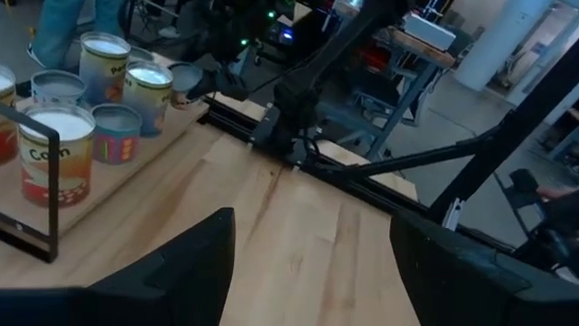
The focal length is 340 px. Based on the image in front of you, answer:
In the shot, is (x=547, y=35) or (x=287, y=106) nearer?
(x=287, y=106)

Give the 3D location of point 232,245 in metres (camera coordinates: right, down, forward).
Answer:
(-0.017, 0.025, 0.103)

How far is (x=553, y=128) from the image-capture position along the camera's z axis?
17.104 ft

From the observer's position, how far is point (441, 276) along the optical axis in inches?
3.08

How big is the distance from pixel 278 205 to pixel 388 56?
9.017 feet

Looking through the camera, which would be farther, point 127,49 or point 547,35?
point 547,35

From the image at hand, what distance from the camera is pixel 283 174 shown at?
69.9cm

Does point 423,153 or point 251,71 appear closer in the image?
point 423,153

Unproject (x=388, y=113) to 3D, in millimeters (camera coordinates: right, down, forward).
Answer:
(785, -392, 2718)

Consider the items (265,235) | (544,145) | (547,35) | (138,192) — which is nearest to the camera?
(138,192)

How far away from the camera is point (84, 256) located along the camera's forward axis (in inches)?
15.70

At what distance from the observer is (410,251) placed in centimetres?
9.2

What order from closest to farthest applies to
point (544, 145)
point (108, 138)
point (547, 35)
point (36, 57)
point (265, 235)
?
point (108, 138) < point (265, 235) < point (36, 57) < point (547, 35) < point (544, 145)

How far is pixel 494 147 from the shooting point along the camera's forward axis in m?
0.62

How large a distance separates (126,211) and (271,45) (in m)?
3.42

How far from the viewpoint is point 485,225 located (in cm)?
277.3

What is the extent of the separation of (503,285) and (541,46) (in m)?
6.31

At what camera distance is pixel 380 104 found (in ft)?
8.83

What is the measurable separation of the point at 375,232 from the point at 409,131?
10.321 feet

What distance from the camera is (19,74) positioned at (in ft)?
6.59

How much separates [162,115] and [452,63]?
7.141 feet

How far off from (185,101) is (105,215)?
0.23m

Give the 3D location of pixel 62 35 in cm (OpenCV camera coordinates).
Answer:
(-137.8, -77.5, 205.4)
